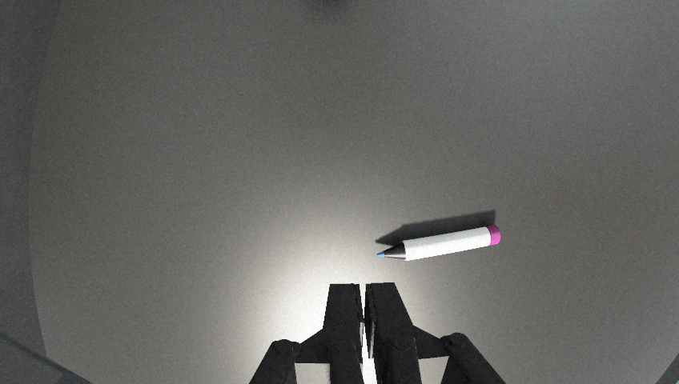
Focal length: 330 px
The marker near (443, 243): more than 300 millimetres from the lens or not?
no

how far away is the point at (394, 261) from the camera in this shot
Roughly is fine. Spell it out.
two hundred fifty-one millimetres

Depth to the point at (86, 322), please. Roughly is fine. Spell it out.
two hundred fifty-six millimetres

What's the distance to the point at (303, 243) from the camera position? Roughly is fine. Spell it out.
two hundred forty-two millimetres

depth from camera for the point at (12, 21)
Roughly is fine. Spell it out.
two hundred sixteen millimetres

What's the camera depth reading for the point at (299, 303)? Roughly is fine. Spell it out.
two hundred fifty-eight millimetres

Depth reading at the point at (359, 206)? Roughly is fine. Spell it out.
two hundred thirty-six millimetres

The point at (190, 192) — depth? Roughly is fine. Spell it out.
two hundred twenty-five millimetres

